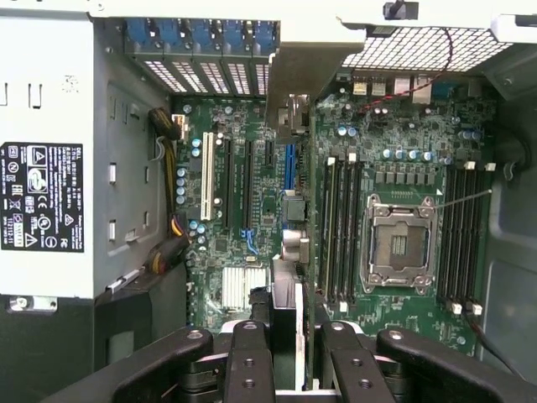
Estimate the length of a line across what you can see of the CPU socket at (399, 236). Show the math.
Physical size: about 8.4 cm
Opposite edges: (397, 286), (401, 205)
Size in pixels = sqrt((401 - 397)^2 + (286 - 205)^2) = 81 px
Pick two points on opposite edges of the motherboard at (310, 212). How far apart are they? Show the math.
Physical size: about 31.7 cm
Opposite edges: (177, 207), (486, 219)
Size in pixels = sqrt((486 - 177)^2 + (219 - 207)^2) = 309 px
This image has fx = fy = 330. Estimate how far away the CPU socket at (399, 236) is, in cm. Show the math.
Depth = focal length * physical size / size in pixels = 330 * 8.4 / 81 = 34.2 cm
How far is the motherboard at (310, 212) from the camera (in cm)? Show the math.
Depth = focal length * physical size / size in pixels = 330 * 31.7 / 309 = 33.9 cm
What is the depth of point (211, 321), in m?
0.345
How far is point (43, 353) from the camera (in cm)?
19.9
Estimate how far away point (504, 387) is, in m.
0.076
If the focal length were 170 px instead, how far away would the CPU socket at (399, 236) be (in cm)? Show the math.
Depth = focal length * physical size / size in pixels = 170 * 8.4 / 81 = 17.6 cm
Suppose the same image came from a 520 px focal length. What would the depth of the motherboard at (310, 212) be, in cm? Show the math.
Depth = focal length * physical size / size in pixels = 520 * 31.7 / 309 = 53.3 cm
